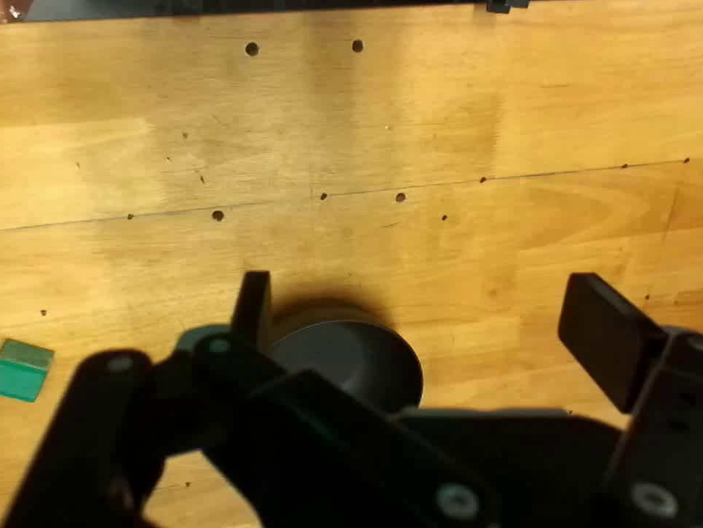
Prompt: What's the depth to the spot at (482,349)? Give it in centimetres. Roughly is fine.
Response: about 56 centimetres

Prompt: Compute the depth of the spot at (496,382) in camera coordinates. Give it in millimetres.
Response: about 577 millimetres

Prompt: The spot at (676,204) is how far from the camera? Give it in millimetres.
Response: about 543 millimetres

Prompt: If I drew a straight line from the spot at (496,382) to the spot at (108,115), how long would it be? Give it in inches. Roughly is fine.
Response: about 18 inches

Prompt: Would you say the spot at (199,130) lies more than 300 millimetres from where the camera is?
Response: yep

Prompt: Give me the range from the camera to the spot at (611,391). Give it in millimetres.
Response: about 138 millimetres

